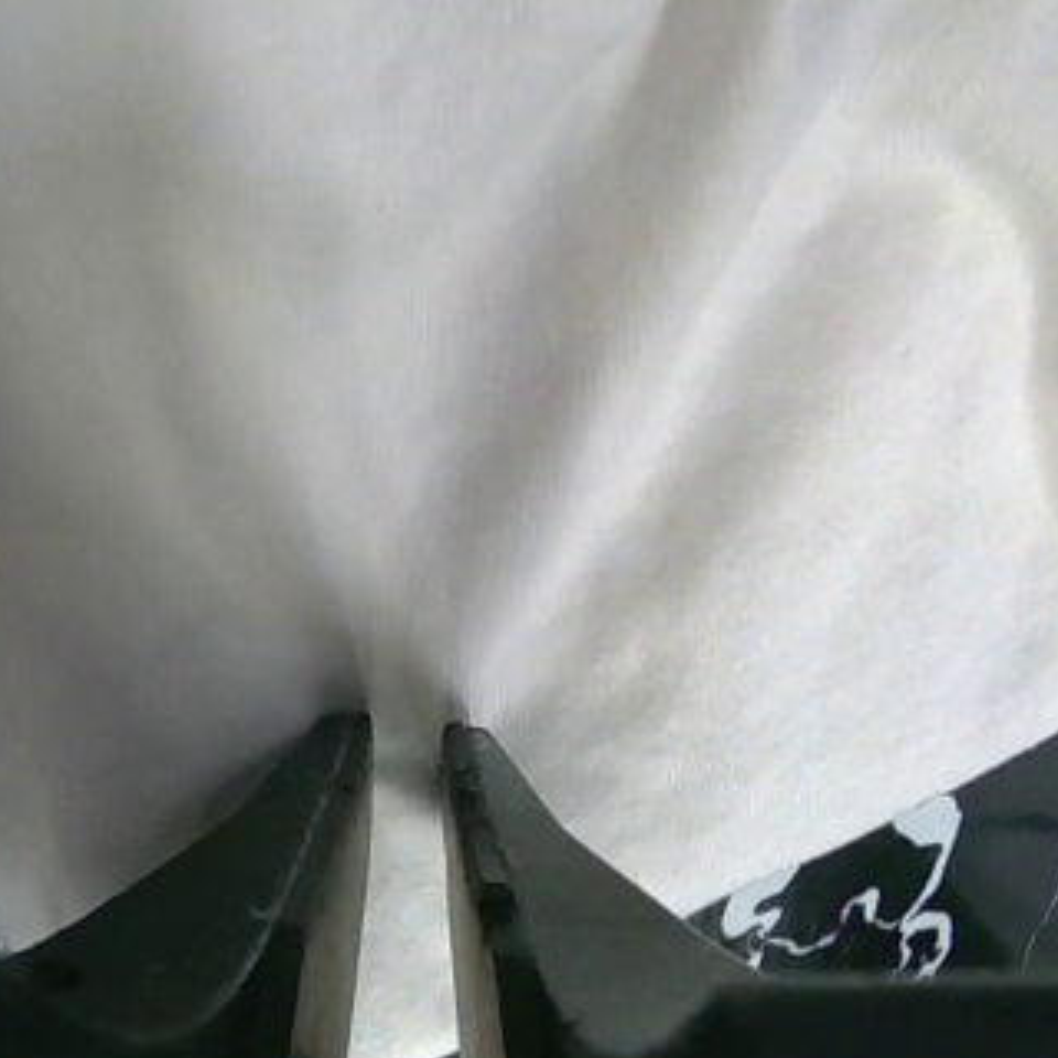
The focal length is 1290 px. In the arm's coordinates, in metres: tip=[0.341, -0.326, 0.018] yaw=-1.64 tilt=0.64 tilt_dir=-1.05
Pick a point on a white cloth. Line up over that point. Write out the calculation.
White cloth: pixel (738, 289)
Going straight down, the gripper lands at: (391, 757)
Offset right in the picture ≈ 0.046 m
Offset up in the picture ≈ 0.048 m
Picture right, in the arm's axes = (cos(yaw), sin(yaw)) = (cos(-1.64), sin(-1.64)) = (-0.069, -0.998)
Picture up, in the arm's axes = (-sin(yaw), cos(yaw)) = (0.998, -0.069)
Move = offset right × picture right + offset up × picture up = 0.046 × (-0.069, -0.998) + 0.048 × (0.998, -0.069) = (0.045, -0.049) m
Target = tip + move = (0.341, -0.326) + (0.045, -0.049) = (0.386, -0.375) m
Length of the move = √(0.045² + (-0.049)²) = 0.067 m
Already lined up (within 0.02 m)? 0.067 ≥ 0.02, so no
